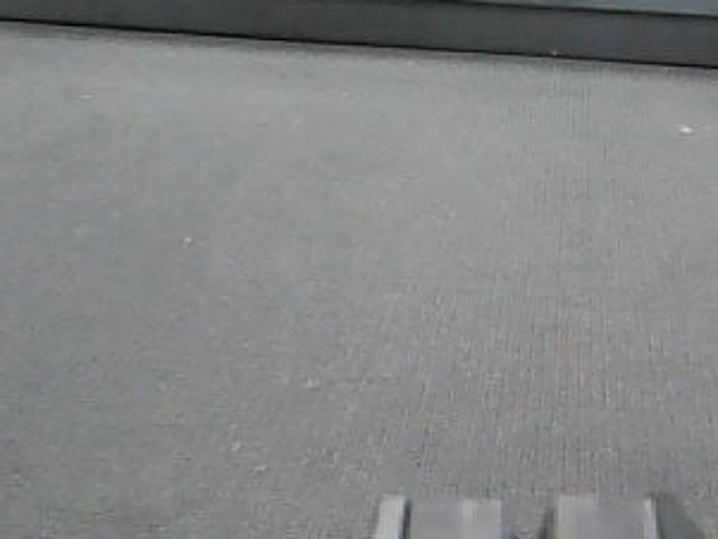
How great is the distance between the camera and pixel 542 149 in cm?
70.1

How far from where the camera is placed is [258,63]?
0.882m

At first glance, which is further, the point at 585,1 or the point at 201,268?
the point at 585,1

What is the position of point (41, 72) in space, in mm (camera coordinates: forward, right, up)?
(845, -213, 135)

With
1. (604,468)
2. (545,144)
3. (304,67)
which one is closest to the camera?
(604,468)

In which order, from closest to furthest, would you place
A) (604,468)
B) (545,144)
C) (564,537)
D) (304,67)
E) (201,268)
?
(564,537) → (604,468) → (201,268) → (545,144) → (304,67)

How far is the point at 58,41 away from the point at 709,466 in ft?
2.228

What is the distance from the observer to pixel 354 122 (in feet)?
2.454

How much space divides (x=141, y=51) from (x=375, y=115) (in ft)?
0.754

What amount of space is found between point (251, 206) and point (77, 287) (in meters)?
0.117

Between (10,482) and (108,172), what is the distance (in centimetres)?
29.8

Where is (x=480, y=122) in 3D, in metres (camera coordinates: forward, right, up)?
(0.751, 0.078, 0.094)

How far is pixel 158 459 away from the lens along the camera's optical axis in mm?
397

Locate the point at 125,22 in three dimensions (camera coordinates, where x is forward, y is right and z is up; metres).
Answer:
(0.973, -0.183, 0.197)

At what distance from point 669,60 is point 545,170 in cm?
28.5

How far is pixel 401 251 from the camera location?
1.828 feet

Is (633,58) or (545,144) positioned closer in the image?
(545,144)

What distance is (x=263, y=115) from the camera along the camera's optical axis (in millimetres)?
763

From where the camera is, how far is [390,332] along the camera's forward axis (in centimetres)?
48.0

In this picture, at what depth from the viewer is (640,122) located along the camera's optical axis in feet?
2.470

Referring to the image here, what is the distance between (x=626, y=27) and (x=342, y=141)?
0.985ft

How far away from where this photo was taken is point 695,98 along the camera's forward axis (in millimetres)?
805

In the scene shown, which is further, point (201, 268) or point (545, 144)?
point (545, 144)
